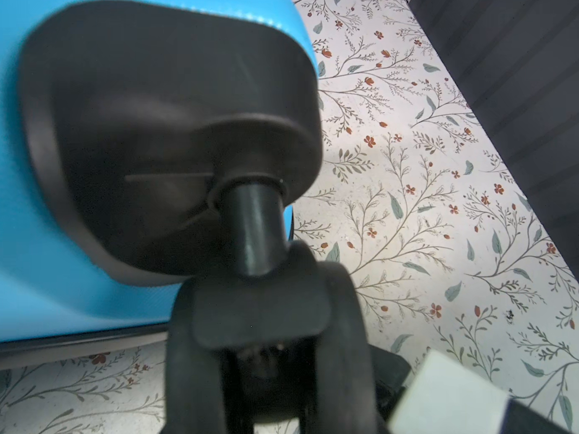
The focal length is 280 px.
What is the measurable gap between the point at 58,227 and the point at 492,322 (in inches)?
15.92

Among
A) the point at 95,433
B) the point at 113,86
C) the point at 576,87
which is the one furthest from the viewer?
the point at 576,87

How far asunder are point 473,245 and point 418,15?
0.490m

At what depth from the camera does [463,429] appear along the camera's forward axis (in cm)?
6.7

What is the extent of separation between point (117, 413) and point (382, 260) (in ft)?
0.926

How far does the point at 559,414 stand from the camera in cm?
30.9

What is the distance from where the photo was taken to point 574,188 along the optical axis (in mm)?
432

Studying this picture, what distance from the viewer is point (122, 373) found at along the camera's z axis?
8.55 inches

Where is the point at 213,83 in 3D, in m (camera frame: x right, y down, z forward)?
(-0.016, -0.025, 0.058)

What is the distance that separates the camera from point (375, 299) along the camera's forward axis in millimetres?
303

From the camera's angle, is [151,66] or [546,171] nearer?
[151,66]

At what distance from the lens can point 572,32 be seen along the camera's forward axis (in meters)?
0.407

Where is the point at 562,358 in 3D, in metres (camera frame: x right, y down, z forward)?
(0.310, 0.152, 0.337)

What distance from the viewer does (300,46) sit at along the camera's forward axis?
70 mm

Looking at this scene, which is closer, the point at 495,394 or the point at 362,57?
the point at 495,394

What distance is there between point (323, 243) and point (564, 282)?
0.327 metres

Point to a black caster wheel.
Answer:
[261, 313]

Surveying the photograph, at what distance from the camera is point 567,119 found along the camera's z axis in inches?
16.74
